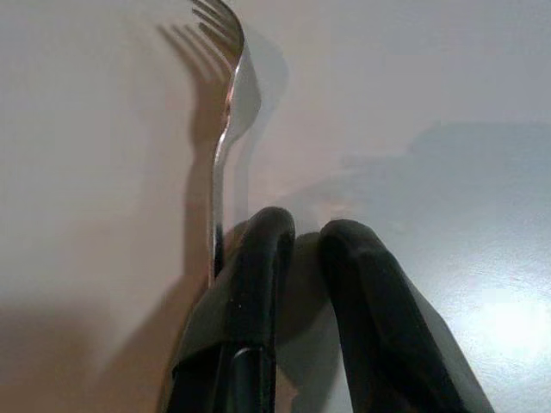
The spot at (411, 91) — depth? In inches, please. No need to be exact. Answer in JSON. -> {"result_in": 5}
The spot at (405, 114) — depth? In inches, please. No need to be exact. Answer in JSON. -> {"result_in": 5}
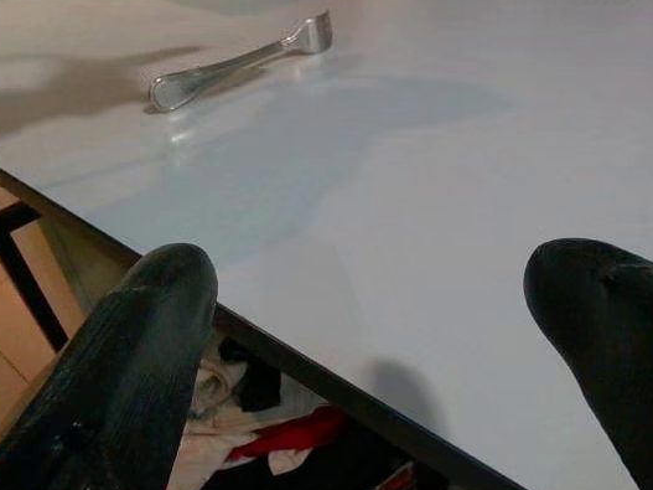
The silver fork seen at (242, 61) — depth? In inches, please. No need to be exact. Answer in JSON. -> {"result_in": 13}
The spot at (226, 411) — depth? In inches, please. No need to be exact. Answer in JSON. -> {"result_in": 27}
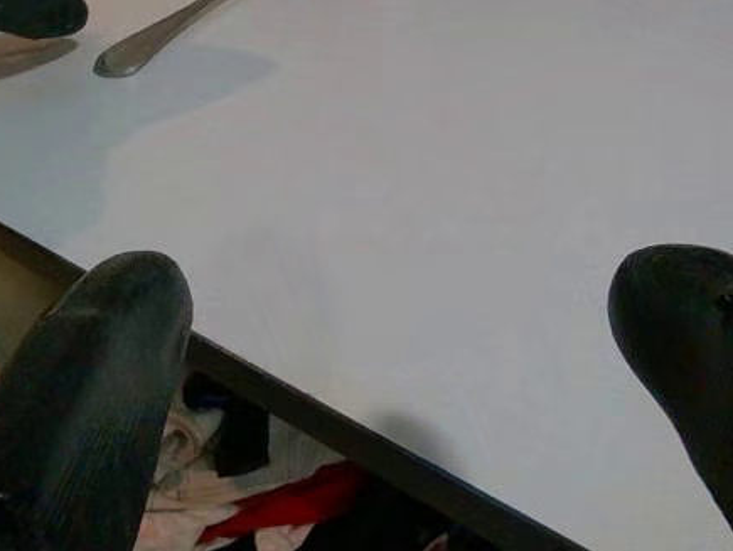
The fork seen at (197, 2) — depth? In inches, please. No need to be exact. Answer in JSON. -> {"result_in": 13}
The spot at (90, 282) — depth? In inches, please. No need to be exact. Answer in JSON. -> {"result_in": 3}
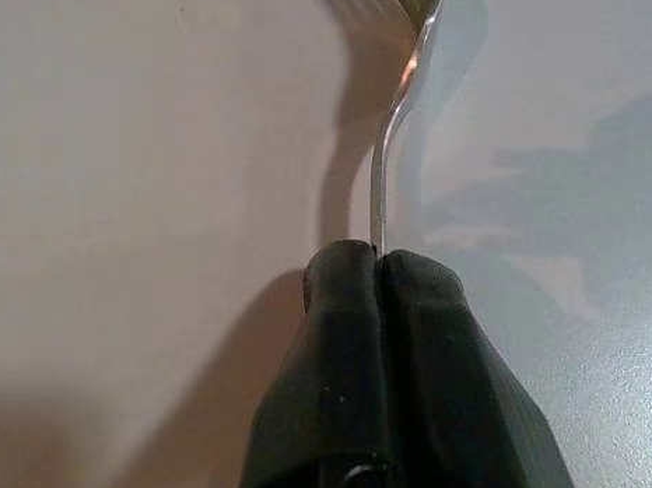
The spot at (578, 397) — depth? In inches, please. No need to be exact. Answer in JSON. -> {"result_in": 4}
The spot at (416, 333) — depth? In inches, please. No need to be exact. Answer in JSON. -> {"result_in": 3}
